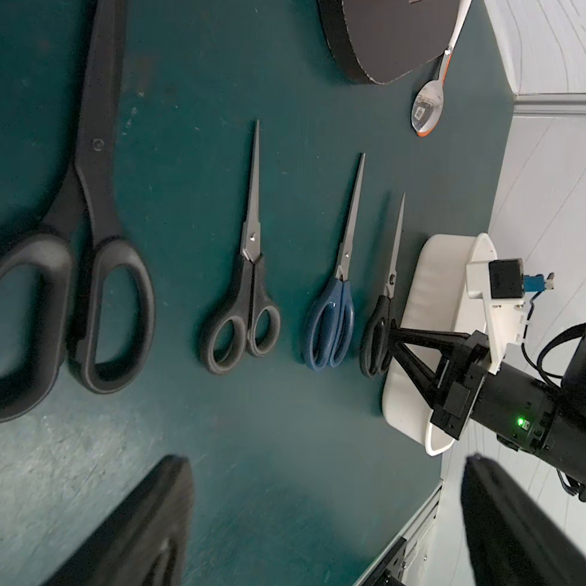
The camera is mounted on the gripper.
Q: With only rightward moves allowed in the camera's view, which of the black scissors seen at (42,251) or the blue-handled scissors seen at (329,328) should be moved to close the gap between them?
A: the black scissors
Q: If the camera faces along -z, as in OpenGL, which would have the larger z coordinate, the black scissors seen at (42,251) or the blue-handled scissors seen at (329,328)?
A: the black scissors
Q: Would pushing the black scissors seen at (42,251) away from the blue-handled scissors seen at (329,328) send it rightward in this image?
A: no
